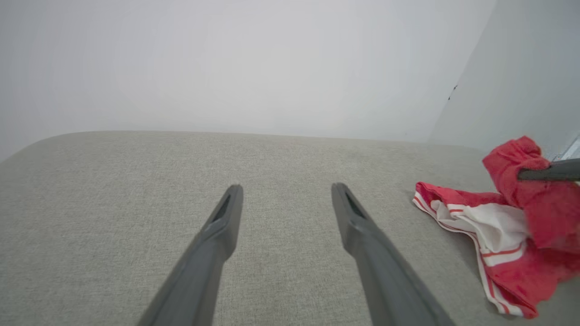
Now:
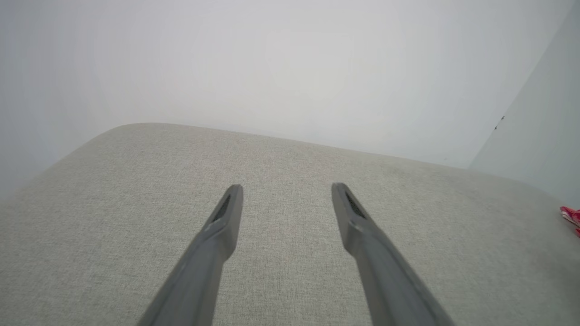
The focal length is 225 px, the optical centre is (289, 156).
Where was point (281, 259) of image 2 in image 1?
[222, 285]
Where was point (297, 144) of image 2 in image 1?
[248, 138]
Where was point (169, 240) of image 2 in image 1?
[78, 285]
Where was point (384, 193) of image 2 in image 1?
[342, 182]
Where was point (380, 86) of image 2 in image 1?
[333, 66]
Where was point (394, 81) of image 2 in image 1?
[346, 59]
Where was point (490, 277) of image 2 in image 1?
[456, 259]
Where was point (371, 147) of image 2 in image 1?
[332, 131]
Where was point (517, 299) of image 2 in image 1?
[485, 279]
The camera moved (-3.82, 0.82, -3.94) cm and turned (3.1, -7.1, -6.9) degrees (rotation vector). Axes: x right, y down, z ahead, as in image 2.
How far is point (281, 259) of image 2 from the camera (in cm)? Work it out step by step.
Match in image 1: (222, 285)
Lens distortion: small
With the camera's turn undone = (222, 285) rotated by (-3.1, 7.1, 6.9) degrees = (234, 290)
Disparity in x = 234 - 281 = -47 px
Pixels from centre = 234 - 289 = -55 px
Depth = (focal length × move right - pixels from centre × move ahead) / disparity = (225 × (-3.82) - (-55) × (-3.94)) / (-47) = (-859.5 - 216.7) / (-47) = -1076.2 / (-47) = 22.9 cm
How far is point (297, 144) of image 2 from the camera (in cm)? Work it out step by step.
Match in image 1: (248, 138)
Lens distortion: small
With the camera's turn undone = (248, 138) rotated by (-3.1, 7.1, 6.9) degrees = (278, 147)
Disparity in x = 278 - 297 = -19 px
Pixels from centre = 278 - 289 = -11 px
Depth = (focal length × move right - pixels from centre × move ahead) / disparity = (225 × (-3.82) - (-11) × (-3.94)) / (-19) = (-859.5 - 43.34) / (-19) = -902.84 / (-19) = 47.5 cm
